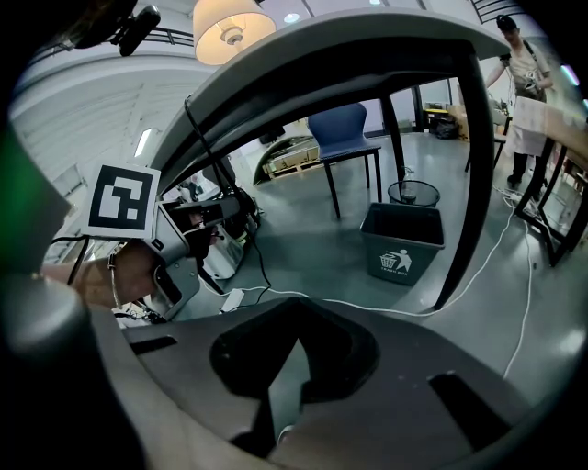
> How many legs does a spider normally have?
A spider normally has eight legs.
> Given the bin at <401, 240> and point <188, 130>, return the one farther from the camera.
the bin at <401, 240>
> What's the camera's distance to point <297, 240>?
96.5 cm
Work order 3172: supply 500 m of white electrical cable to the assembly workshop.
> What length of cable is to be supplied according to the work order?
500 m
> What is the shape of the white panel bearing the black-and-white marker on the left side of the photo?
Square
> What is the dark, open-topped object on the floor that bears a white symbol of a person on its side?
It is a waste bin.
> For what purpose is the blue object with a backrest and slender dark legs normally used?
Sitting
